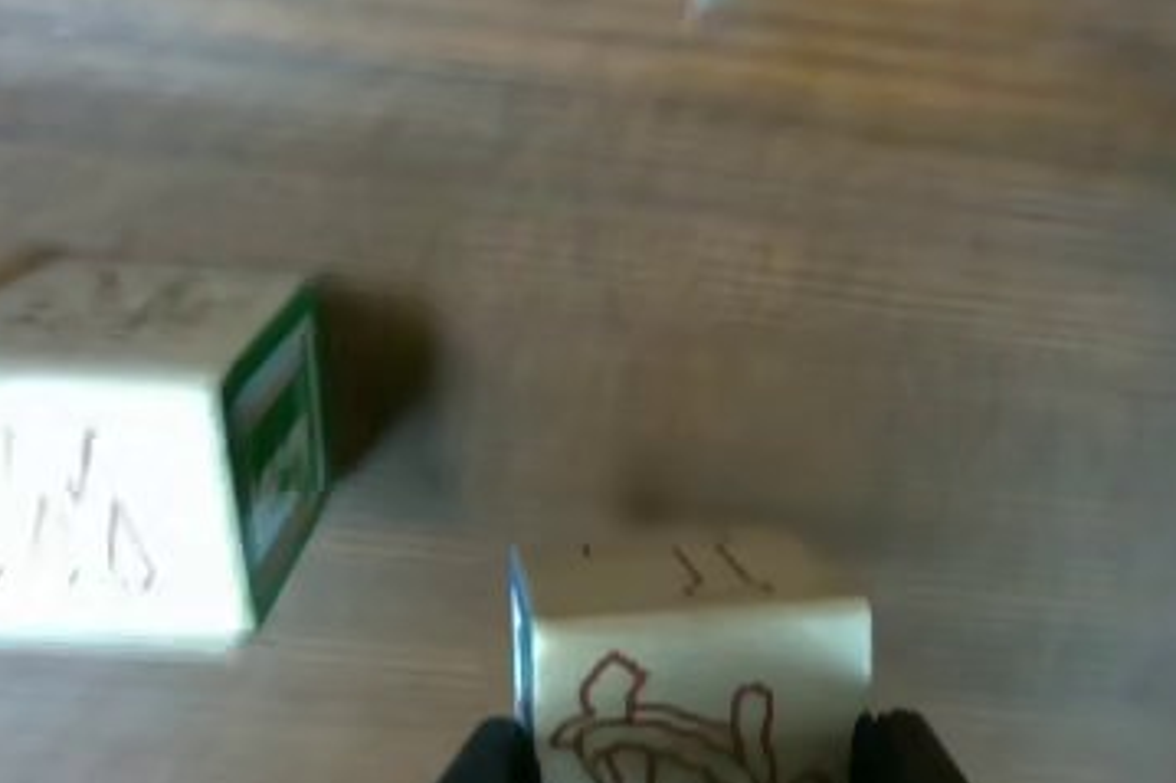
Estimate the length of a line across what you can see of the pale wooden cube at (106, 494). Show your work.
True size ≈ 4.0 cm
Endpoints: (106, 267), (106, 643)
Size in the image = 643 - 267 = 376 px
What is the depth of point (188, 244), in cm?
11.9
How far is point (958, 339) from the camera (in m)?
0.126
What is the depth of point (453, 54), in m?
0.111
